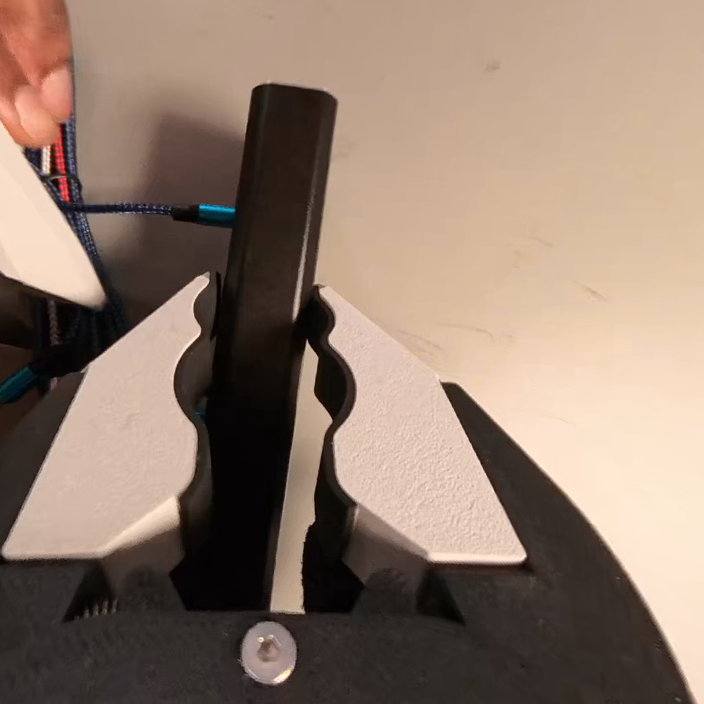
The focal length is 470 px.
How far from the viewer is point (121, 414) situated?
0.08 metres

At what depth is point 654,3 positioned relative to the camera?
0.642 feet

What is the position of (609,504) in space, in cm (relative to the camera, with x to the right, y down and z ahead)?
(8.6, 5.2, 18.8)

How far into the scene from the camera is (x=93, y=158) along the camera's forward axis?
16.4 centimetres

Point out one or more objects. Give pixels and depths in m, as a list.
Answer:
- still-plugged teal connector (216, 215): 0.146 m

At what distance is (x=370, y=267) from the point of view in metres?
0.18

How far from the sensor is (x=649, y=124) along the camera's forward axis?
7.64 inches

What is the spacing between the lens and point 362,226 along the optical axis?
178 mm

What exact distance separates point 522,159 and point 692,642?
0.18 meters

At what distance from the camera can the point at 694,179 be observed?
0.642 feet

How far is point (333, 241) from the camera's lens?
177mm

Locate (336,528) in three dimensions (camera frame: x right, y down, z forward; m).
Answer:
(-0.004, 0.027, 0.076)
